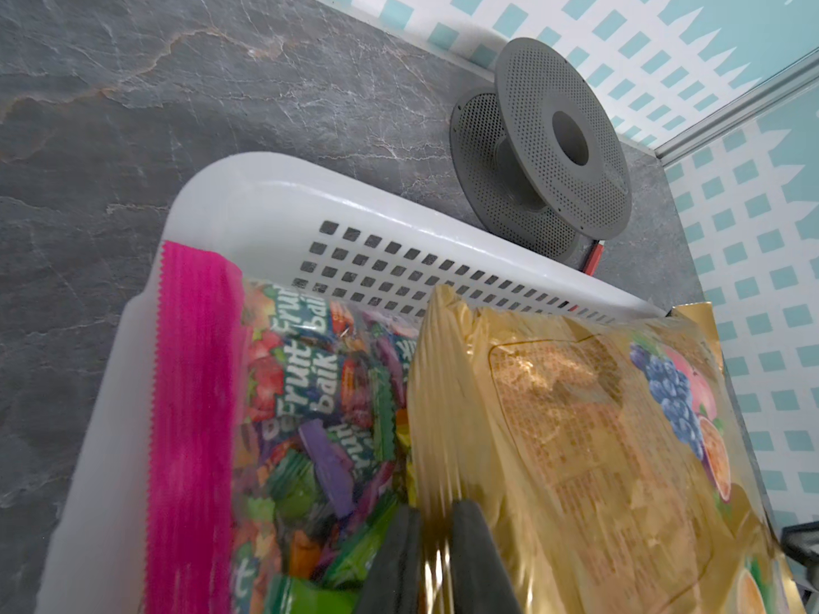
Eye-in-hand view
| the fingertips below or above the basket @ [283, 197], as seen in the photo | below |
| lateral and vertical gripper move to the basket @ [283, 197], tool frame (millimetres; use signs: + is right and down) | (-56, -61) |
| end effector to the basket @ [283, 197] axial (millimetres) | 84 |
